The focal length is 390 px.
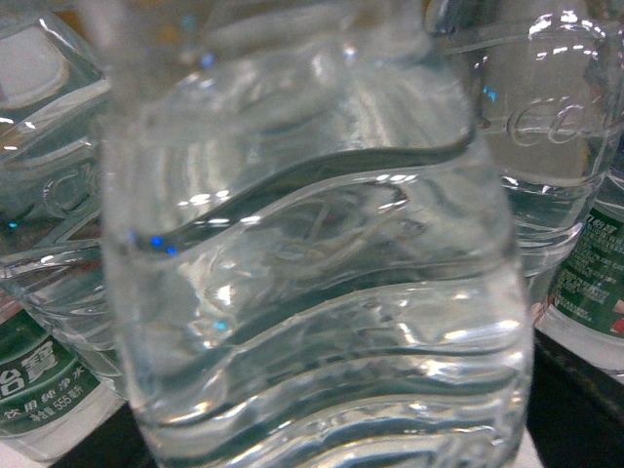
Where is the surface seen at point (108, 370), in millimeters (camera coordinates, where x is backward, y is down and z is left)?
(-131, 43, 72)

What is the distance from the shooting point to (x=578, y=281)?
14.8cm

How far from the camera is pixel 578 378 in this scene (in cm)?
7.1

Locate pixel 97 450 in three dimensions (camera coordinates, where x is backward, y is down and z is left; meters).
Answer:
(-0.067, 0.036, 0.039)

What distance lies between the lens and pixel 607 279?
13.9cm

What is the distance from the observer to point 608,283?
0.460 feet

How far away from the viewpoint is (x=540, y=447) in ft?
0.263

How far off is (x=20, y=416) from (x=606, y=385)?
0.626ft

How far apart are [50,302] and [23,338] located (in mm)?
38

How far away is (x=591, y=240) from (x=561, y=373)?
0.082 metres

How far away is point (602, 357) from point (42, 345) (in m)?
0.228

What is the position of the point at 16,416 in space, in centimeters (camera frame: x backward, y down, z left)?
(-14.9, 6.7, 11.8)

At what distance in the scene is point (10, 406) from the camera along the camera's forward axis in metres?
0.145

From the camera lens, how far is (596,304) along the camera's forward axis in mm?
149

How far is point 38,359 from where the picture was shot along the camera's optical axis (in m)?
0.143

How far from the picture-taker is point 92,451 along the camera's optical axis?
0.221ft
